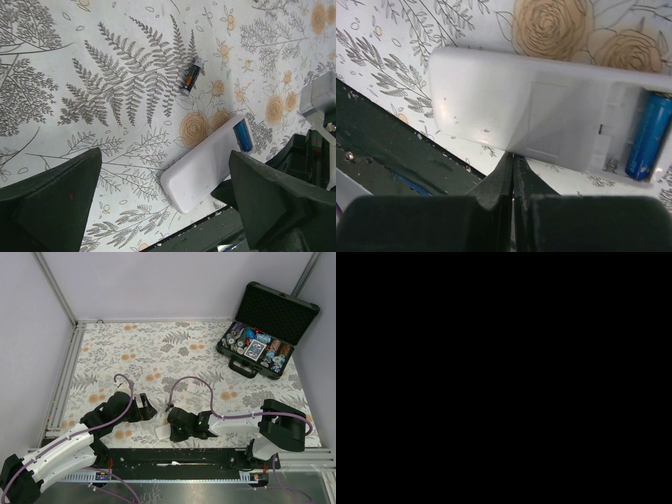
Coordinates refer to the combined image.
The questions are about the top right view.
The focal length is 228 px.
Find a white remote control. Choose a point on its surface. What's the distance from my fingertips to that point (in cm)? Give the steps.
Where the fingertips would meet: at (513, 156), depth ≈ 14.9 cm
White remote control: at (521, 107), depth ≈ 11.5 cm
Ahead = object depth - fingertip depth = 11.5 - 14.9 = -3.4 cm
Right of the fingertips ≈ 0.4 cm
Down from the fingertips ≈ -2.9 cm
Straight-line distance = √(ahead² + right² + down²) = √((-3.4)² + 0.4² + (-2.9)²) = 4.5 cm
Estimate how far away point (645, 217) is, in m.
0.03
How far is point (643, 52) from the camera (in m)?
0.10
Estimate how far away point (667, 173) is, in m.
0.12
